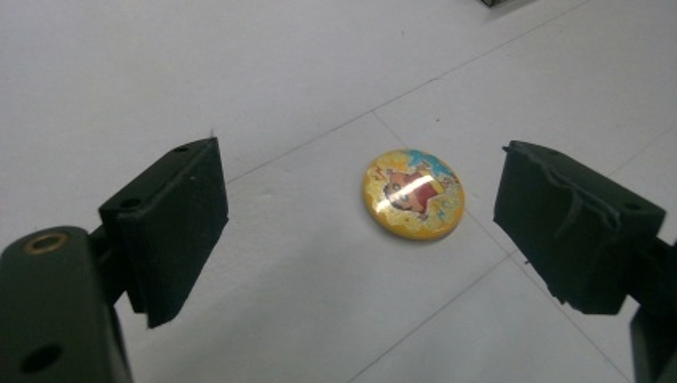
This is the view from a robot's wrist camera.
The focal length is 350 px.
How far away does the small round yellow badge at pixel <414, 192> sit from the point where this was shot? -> I'd estimate 14.5 centimeters.
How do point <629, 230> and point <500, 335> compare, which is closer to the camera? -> It's point <629, 230>.
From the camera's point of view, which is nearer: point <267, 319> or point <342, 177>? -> Point <267, 319>, it seems.
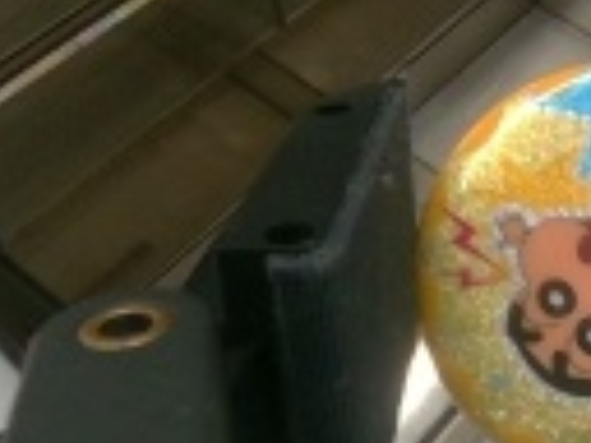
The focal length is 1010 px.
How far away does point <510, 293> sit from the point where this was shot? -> I'd estimate 9.1 centimeters.
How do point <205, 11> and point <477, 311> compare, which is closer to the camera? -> It's point <477, 311>.
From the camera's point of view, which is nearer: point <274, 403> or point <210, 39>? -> Point <274, 403>, it seems.
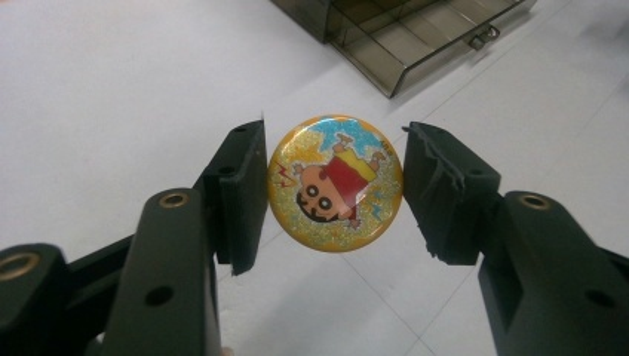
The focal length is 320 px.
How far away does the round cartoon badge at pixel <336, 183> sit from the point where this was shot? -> I'd estimate 9.3 centimeters.
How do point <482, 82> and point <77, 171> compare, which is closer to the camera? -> It's point <77, 171>.
